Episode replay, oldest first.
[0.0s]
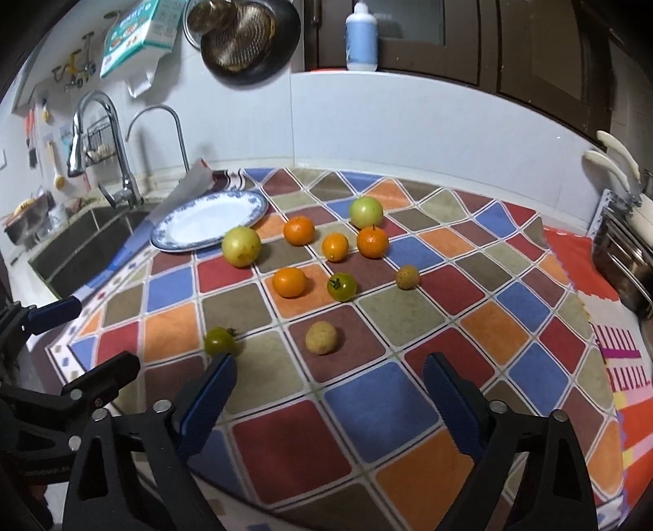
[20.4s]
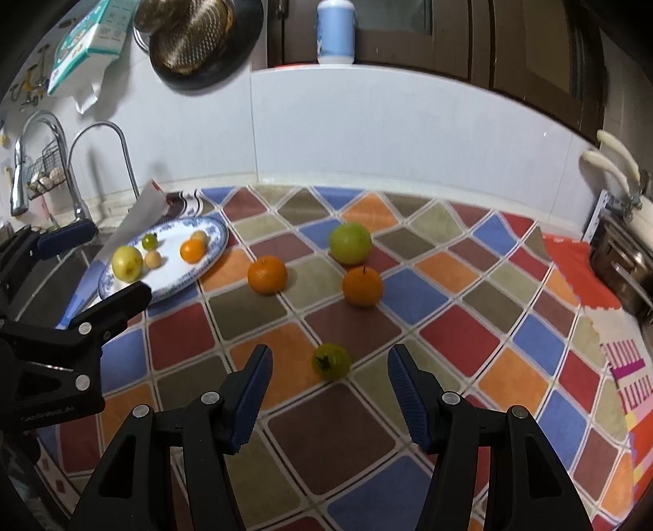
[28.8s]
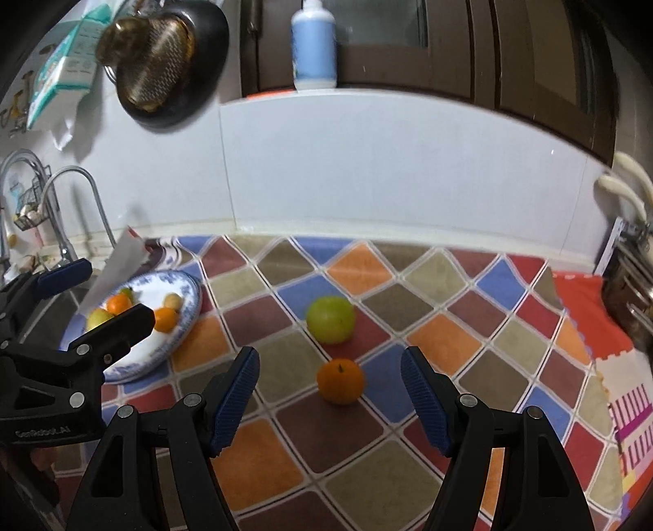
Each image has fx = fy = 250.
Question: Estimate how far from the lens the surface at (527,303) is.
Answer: Around 288 millimeters

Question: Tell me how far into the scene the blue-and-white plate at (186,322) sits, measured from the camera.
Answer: Around 261 millimeters

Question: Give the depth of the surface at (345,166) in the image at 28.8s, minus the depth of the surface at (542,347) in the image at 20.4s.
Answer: 114 millimeters

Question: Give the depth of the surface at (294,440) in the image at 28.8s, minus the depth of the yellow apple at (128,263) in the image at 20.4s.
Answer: -75 millimeters

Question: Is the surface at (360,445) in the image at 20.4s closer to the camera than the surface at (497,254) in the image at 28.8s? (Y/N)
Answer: Y

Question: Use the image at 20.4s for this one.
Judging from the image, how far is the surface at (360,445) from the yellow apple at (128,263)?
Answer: Around 330 millimeters

